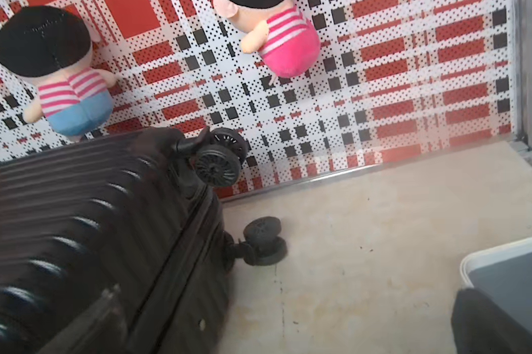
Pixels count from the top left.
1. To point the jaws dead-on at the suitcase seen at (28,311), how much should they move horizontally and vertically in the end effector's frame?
Left 161 mm, then down 104 mm
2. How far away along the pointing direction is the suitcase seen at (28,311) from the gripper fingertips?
About 81 mm
